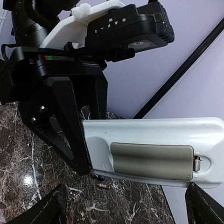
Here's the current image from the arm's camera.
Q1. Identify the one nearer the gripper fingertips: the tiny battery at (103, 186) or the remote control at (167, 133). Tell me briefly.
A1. Go with the remote control.

